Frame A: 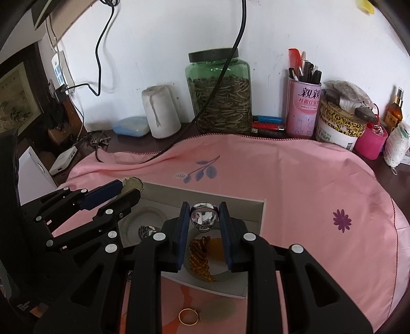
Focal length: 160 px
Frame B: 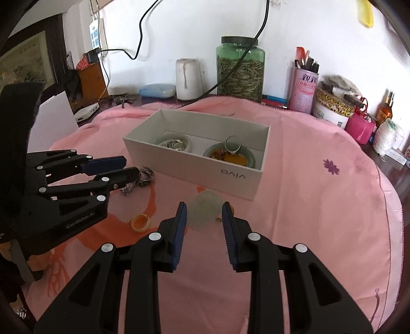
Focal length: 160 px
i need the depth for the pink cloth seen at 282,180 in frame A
Its depth is about 20.8 centimetres.

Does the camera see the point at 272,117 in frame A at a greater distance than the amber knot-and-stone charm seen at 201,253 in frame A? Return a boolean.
True

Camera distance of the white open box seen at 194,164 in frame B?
Depth: 17.0 centimetres.

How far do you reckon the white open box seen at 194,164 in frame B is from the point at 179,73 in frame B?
Estimated: 31.0 centimetres.

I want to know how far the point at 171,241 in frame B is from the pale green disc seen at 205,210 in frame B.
Roughly 5.5 centimetres.

